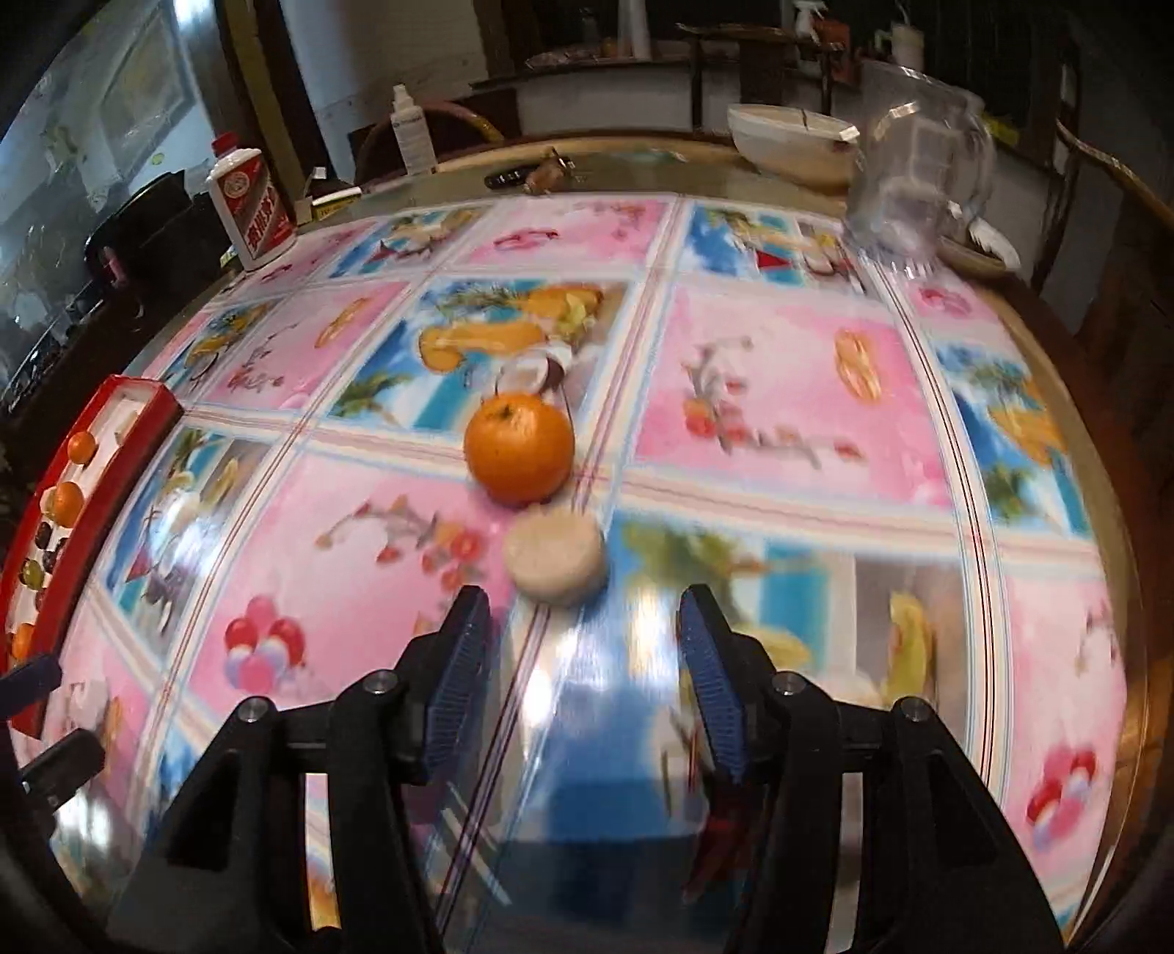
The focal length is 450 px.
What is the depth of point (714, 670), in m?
0.086
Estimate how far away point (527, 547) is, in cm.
11.6
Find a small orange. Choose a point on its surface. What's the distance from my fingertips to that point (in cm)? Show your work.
Where the fingertips would meet: pixel (586, 606), depth: about 12.9 cm
Small orange: pixel (519, 442), depth: about 13.3 cm
Ahead = object depth - fingertip depth = 13.3 - 12.9 = 0.4 cm
Right of the fingertips: about -2.0 cm
Down from the fingertips: about -4.8 cm
Straight-line distance = sqrt(ahead^2 + right^2 + down^2) = sqrt(0.4^2 + (-2.0)^2 + (-4.8)^2) = 5.2 cm
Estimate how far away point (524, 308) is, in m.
0.225
